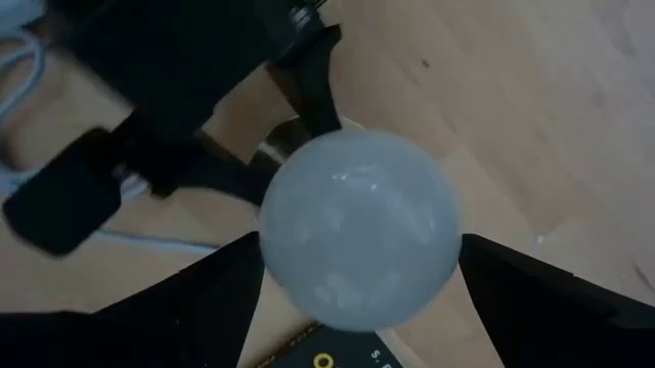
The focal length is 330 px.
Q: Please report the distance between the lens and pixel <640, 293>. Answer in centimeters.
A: That's 25.4cm.
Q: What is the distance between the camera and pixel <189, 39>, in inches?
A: 2.9in, roughly.
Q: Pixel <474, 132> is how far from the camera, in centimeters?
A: Close to 23.1cm.
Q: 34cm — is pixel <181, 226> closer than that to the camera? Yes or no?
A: Yes
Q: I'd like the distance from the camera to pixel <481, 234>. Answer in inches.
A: Roughly 9.5in from the viewpoint.
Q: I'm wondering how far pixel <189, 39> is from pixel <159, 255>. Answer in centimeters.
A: Roughly 19.4cm in a straight line.
